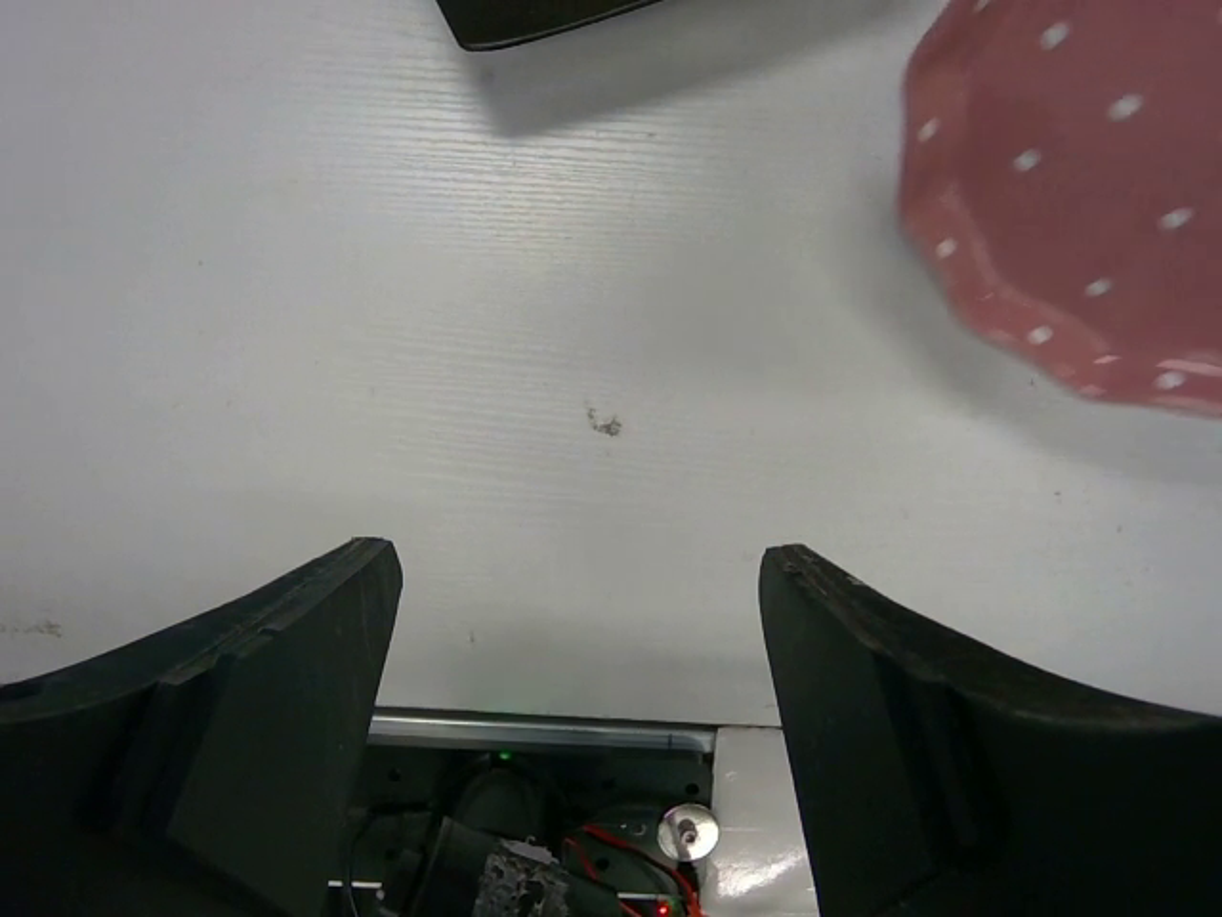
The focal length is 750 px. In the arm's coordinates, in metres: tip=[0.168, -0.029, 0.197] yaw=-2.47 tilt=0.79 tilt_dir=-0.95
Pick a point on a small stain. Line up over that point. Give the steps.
Small stain: at (608, 428)
Going straight down, the gripper lands at: (573, 468)
Gap right in the picture ≈ 0.016 m
Gap up in the picture ≈ 0.018 m
Picture right, in the arm's axes = (cos(yaw), sin(yaw)) = (cos(-2.47), sin(-2.47)) = (-0.783, -0.622)
Picture up, in the arm's axes = (-sin(yaw), cos(yaw)) = (0.622, -0.783)
Move = gap right · picture right + gap up · picture up = 0.016 · (-0.783, -0.622) + 0.018 · (0.622, -0.783) = (-0.001, -0.024) m
New position = tip + move = (0.168, -0.029) + (-0.001, -0.024) = (0.167, -0.053) m
Length of the move = √((-0.001)² + (-0.024)²) = 0.024 m
Already lined up (within 0.02 m)? 0.024 ≥ 0.02, so no
